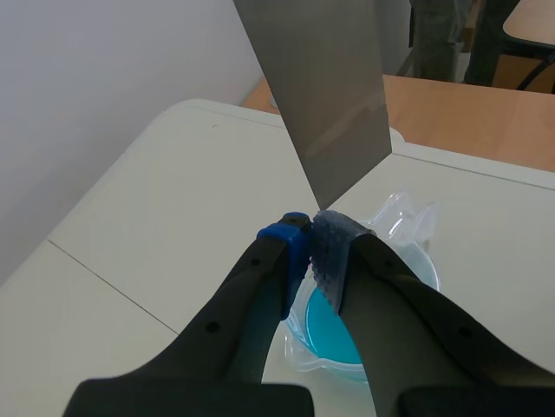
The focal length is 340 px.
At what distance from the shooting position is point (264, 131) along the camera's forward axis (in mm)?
416

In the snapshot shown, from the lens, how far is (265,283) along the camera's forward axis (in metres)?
0.084

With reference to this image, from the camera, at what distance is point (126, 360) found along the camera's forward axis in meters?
0.304

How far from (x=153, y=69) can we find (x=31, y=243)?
1.178 ft

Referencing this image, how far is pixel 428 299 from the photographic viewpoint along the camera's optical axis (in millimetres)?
73

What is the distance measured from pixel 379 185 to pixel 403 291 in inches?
10.41

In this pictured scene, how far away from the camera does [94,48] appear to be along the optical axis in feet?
1.721

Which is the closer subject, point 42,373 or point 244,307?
point 244,307

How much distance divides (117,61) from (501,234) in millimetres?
597

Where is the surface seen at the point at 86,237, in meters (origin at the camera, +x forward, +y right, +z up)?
(0.401, -0.230, -0.026)

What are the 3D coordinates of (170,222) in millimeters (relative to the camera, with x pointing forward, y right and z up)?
(378, -122, -8)

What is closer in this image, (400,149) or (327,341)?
(327,341)

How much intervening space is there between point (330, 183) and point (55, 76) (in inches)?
20.88

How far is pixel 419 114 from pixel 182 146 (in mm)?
438

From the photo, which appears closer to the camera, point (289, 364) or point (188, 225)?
point (289, 364)

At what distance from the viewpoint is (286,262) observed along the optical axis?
4.02 inches

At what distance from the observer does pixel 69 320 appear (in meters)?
0.344

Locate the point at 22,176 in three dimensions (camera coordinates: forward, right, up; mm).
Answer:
(497, -379, 57)

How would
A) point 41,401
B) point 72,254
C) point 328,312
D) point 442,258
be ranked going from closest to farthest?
point 328,312 → point 442,258 → point 41,401 → point 72,254

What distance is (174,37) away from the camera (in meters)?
0.630

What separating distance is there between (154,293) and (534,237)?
0.333 m

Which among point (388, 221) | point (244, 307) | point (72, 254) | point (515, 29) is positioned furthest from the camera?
point (515, 29)

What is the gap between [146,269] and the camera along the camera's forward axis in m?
0.352
